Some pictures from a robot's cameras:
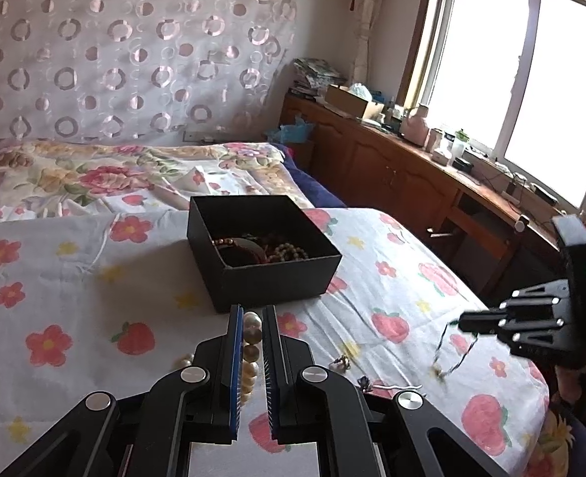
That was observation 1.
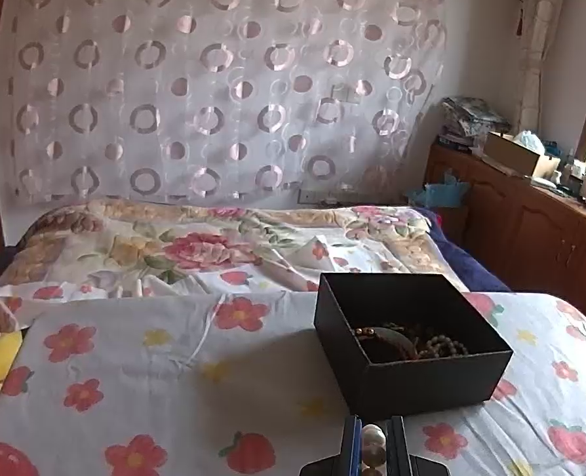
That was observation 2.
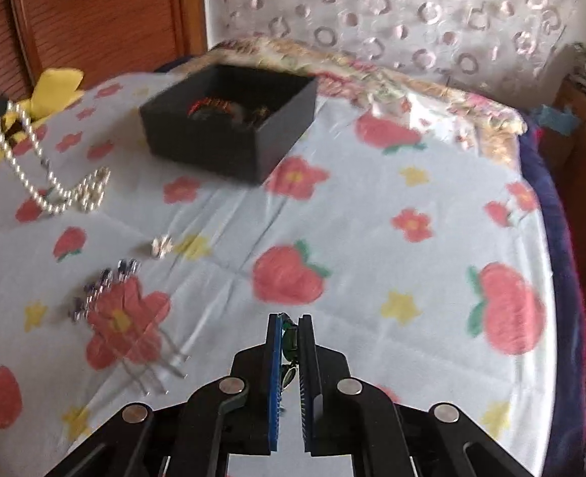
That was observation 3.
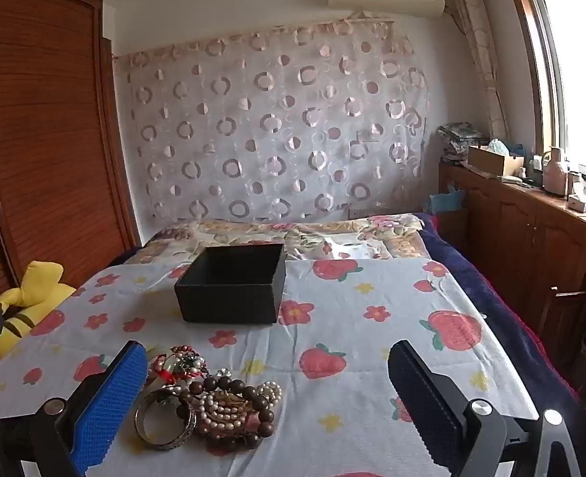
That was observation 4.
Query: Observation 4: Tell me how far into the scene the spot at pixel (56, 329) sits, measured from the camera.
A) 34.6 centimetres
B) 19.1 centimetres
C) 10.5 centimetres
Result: A)
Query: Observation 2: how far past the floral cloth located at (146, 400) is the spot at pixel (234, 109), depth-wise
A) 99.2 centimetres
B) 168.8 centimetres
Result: B)
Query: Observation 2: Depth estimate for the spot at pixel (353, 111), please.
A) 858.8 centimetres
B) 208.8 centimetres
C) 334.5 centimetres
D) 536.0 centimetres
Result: B)
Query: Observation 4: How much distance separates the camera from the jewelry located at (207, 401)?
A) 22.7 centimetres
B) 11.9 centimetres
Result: A)
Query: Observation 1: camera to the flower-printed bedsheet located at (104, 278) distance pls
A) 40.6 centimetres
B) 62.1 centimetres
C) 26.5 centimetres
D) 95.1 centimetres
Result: C)
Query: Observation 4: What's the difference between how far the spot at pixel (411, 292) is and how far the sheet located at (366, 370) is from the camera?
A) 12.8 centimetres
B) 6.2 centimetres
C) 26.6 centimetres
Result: A)
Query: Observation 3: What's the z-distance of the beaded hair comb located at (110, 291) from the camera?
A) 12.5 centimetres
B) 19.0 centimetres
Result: B)
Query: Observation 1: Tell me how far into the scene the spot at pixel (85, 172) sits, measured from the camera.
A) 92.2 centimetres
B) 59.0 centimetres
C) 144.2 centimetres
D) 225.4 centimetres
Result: A)
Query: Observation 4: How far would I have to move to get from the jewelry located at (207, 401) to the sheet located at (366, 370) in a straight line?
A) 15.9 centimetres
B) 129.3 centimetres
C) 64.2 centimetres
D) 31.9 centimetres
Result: A)
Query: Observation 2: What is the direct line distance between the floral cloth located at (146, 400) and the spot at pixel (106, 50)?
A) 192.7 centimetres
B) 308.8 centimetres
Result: A)
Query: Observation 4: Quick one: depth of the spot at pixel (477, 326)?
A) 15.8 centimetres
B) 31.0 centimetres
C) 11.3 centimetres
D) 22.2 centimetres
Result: B)
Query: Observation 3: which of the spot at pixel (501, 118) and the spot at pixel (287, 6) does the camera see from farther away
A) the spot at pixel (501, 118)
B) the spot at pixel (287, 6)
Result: B)
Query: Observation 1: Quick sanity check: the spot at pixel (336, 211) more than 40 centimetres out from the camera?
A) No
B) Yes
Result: B)
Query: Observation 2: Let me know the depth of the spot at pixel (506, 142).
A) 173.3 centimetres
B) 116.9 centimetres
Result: A)
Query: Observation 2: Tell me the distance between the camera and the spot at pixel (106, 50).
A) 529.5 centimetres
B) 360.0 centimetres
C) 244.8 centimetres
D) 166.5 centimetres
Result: D)
